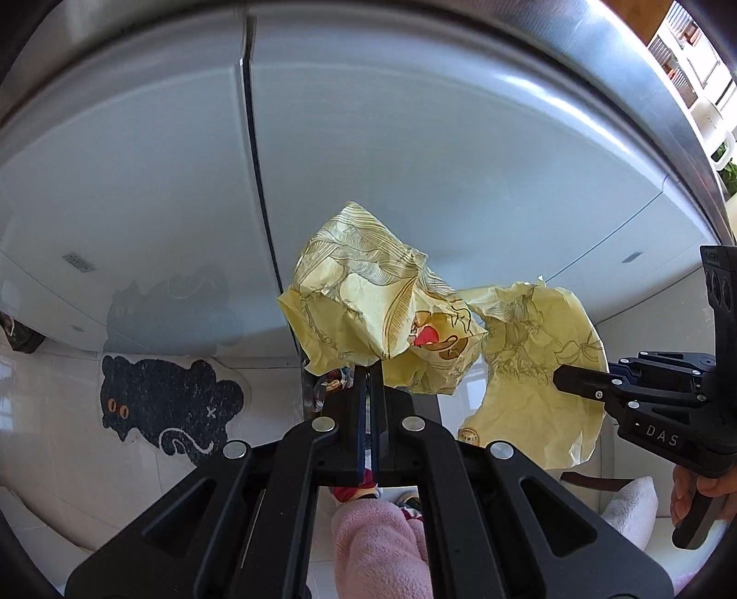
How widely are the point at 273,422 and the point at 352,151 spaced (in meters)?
0.707

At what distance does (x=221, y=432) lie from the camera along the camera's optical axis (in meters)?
0.622

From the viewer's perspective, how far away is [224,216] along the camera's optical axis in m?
0.175

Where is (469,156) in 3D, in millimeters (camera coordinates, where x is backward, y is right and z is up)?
(-148, 60, 84)

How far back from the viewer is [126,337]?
447mm

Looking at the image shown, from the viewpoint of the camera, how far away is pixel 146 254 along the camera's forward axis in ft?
0.645

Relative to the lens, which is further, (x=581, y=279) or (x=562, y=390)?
(x=581, y=279)

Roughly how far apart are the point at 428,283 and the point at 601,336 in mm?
1232

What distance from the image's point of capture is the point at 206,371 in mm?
673

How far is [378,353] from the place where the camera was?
0.293ft

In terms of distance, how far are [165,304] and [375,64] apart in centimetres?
36.6

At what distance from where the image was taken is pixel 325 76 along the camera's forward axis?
0.094 m

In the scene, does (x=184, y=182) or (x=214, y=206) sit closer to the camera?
(x=184, y=182)

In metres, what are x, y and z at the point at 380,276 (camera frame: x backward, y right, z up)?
(-0.098, 0.004, 0.007)

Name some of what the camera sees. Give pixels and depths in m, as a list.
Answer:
- crumpled yellow printed food wrapper (378, 313): 0.091 m
- pale grey cabinet (413, 161): 0.151 m
- black cat-shaped mat (160, 406): 0.602 m

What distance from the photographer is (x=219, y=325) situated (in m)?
0.409

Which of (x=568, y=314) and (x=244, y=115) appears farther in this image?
(x=568, y=314)
